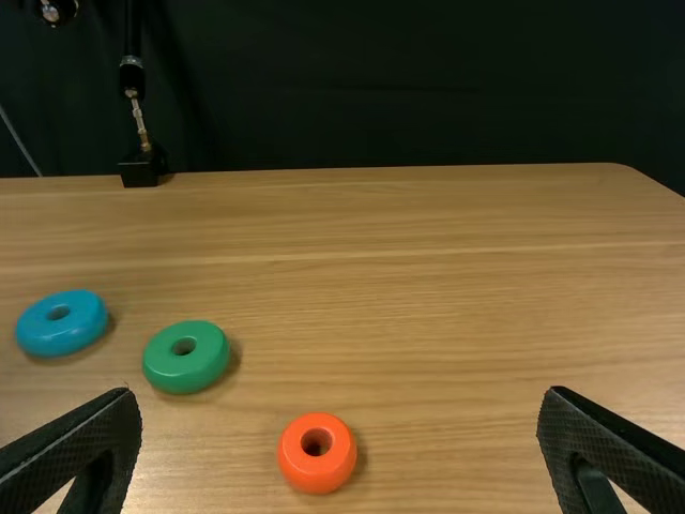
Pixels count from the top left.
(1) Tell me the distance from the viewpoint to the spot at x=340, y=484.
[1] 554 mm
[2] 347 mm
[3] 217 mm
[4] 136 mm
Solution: [3] 217 mm
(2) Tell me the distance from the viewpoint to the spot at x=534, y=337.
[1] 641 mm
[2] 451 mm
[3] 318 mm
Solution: [3] 318 mm
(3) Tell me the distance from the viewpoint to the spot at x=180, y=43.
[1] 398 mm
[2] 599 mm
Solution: [2] 599 mm
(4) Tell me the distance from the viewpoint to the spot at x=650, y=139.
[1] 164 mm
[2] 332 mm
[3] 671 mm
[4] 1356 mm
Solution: [3] 671 mm
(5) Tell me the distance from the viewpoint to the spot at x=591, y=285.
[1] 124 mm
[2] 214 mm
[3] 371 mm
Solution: [3] 371 mm
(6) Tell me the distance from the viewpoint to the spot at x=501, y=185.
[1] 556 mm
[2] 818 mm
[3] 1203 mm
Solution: [1] 556 mm
